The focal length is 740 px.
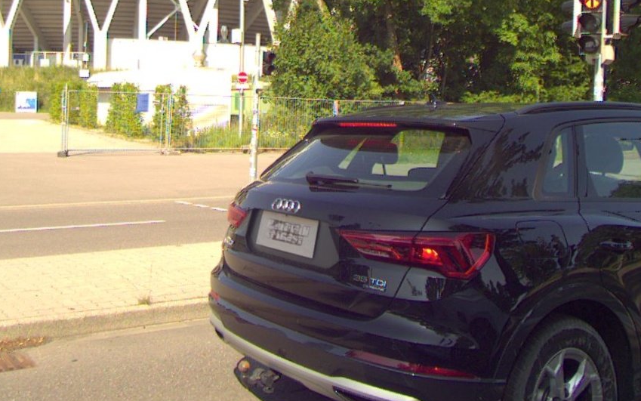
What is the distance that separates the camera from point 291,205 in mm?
3365

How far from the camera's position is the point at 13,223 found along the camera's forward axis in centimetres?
992

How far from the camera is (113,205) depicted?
12.6m

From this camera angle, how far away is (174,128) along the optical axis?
27.4 metres

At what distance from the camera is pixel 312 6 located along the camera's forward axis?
38441 millimetres

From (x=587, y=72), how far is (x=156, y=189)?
32998 mm

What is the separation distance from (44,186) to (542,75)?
31.9 meters

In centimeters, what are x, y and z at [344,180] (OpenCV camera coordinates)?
(10, -9, 330)

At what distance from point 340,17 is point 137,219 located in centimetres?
2415

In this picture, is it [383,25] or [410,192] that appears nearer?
[410,192]

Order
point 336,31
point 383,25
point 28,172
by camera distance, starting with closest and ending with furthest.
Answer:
point 28,172, point 336,31, point 383,25

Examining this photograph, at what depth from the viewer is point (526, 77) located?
39.5 meters

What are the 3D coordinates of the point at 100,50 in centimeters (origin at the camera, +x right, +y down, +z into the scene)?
(-2229, -1447, 7241)

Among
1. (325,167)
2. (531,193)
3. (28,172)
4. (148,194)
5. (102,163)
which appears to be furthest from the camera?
(102,163)

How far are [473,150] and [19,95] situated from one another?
60.5 metres

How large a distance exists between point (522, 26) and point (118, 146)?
2357 centimetres

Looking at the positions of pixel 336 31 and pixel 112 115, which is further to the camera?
pixel 112 115

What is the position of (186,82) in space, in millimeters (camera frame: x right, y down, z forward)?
(-6286, -5314, 34336)

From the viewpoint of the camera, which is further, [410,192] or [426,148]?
[426,148]

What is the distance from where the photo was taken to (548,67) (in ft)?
135

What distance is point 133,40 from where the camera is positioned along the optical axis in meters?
74.3

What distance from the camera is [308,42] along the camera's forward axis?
30.4 m

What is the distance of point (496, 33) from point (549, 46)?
464 cm
